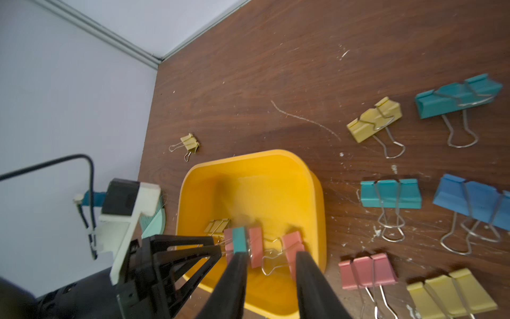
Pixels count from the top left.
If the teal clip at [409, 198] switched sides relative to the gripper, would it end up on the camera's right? No
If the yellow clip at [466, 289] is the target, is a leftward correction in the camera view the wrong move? Yes
